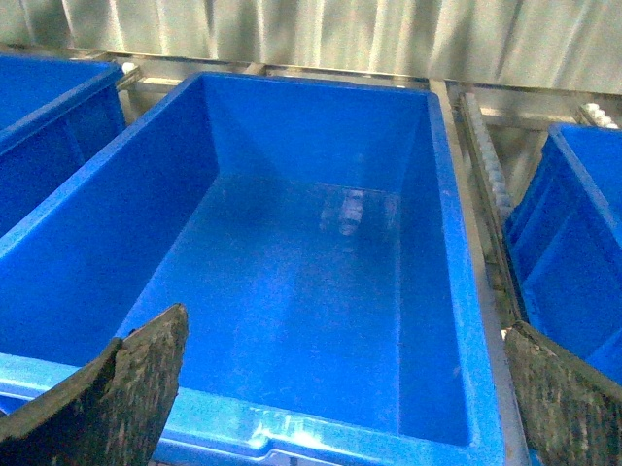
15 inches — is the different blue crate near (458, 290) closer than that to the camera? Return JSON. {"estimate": true}
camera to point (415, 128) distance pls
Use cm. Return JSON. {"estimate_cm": 59.7}
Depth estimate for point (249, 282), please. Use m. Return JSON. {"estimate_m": 0.495}
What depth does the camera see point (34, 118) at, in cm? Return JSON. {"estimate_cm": 43.8}
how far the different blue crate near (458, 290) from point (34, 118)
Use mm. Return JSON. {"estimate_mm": 483}
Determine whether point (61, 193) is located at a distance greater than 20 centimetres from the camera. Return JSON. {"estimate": true}
